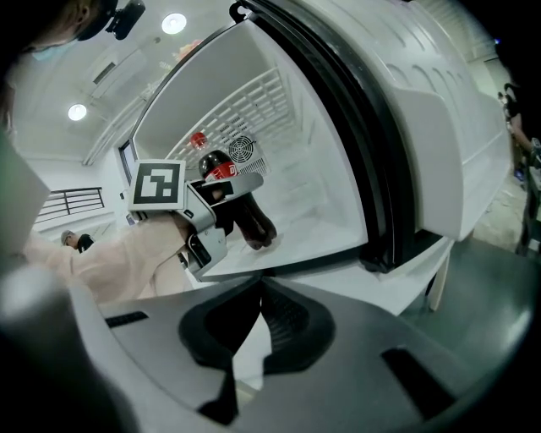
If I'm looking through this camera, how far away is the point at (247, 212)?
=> It's 222 millimetres away.
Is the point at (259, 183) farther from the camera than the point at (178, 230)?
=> Yes
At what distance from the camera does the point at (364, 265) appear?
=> 169 millimetres, roughly.
